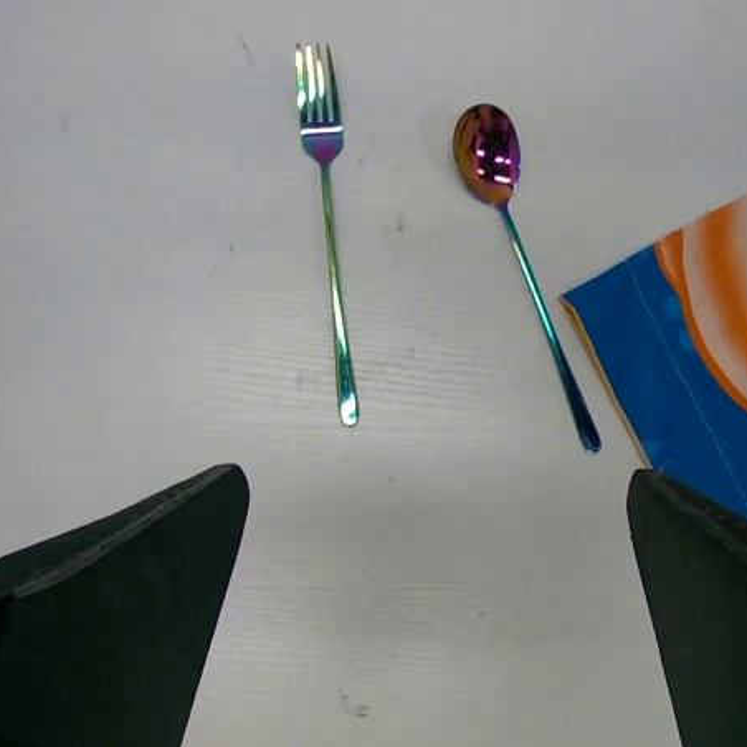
If a divider were set up midway between the fork at pixel x=319, y=95 and the iridescent spoon at pixel x=485, y=136, which compartment would the iridescent spoon at pixel x=485, y=136 end up in, from the camera's view: left or right?
(A) right (B) left
-> A
If the image is turned a quarter turn counterclockwise, does the iridescent spoon at pixel x=485, y=136 end up higher or lower than the fork at pixel x=319, y=95?
(A) higher (B) lower
-> A
